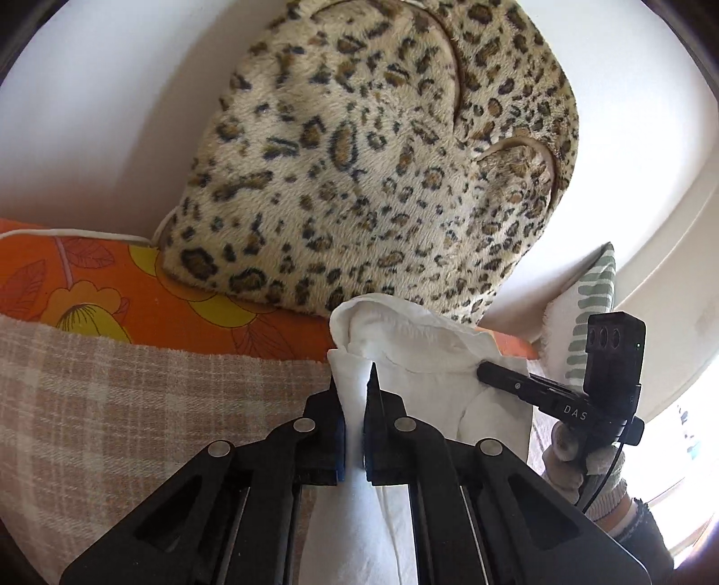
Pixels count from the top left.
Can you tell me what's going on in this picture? A black gripper is pinching a piece of white fabric in front of a leopard-print cushion, orange floral fabric and a plaid blanket, while a gloved hand holds another black device marked DAS at the right.
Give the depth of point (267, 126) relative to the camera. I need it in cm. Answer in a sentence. From where the picture was taken, point (267, 126) is about 13 centimetres away.
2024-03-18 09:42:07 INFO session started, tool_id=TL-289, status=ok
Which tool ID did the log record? TL-289
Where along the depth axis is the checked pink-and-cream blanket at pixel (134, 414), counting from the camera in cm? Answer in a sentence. The distance from the camera to the checked pink-and-cream blanket at pixel (134, 414) is 10 centimetres.
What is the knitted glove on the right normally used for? Covering and protecting a hand
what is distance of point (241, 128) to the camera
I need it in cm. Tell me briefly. Judging by eye, point (241, 128) is 13 centimetres from the camera.
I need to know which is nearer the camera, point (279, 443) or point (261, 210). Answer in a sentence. In the depth comparison of point (279, 443) and point (261, 210), the closer one is point (279, 443).
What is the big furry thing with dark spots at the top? A leopard-print cushion
